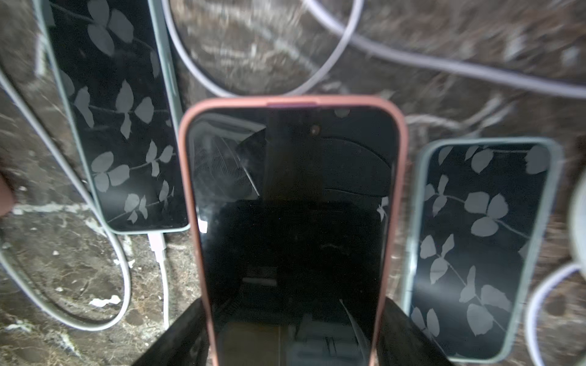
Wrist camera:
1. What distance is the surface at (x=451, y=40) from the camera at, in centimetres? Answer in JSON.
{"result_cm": 11.4}
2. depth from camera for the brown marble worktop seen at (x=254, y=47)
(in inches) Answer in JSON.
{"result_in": 5.0}
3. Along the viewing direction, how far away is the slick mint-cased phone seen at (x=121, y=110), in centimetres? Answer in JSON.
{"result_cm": 13.4}
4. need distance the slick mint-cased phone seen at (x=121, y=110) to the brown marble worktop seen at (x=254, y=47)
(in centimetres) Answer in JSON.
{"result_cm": 9.5}
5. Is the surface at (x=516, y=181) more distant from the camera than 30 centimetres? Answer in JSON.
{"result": false}
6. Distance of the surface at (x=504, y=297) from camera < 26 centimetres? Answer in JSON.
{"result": true}
